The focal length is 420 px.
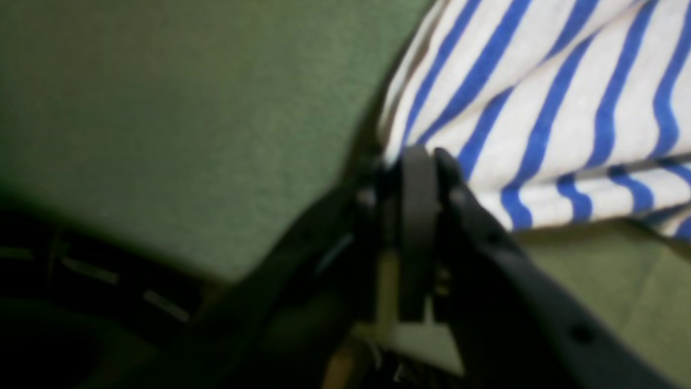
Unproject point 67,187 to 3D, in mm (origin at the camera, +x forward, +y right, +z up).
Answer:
(109, -67, 2)

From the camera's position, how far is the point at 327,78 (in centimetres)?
11.6

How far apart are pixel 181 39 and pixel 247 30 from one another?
0.053ft

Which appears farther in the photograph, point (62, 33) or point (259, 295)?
point (62, 33)

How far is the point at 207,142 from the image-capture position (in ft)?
0.37

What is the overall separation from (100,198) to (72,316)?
0.79 m

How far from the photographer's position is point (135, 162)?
0.11 metres

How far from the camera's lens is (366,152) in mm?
117

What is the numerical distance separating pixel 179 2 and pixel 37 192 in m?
0.06

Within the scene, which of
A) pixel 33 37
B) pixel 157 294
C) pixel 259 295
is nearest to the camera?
pixel 259 295

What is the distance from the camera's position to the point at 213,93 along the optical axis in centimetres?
11.3

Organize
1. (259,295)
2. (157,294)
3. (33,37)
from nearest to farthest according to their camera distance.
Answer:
(259,295)
(33,37)
(157,294)

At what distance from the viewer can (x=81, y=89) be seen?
0.358 ft

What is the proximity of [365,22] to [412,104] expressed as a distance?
2.6 cm

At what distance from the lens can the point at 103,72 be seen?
0.360 ft

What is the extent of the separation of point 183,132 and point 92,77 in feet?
0.08

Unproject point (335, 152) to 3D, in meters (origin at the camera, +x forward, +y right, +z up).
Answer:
(0.117, -0.002, 0.012)

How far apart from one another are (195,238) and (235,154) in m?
0.02

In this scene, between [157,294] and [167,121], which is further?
[157,294]

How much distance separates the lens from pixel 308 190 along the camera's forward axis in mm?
116

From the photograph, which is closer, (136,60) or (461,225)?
(461,225)

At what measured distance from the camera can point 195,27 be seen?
0.367ft

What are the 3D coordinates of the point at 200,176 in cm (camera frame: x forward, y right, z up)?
(11.3, -3.7, 0.5)
